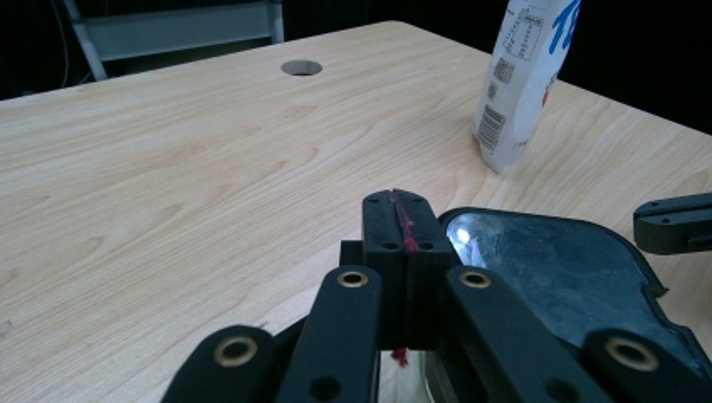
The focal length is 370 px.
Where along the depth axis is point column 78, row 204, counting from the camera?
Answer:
0.247 m
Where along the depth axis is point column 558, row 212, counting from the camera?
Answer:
0.271 m
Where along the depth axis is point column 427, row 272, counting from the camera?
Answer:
0.080 m
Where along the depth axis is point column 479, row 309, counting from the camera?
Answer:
0.063 m
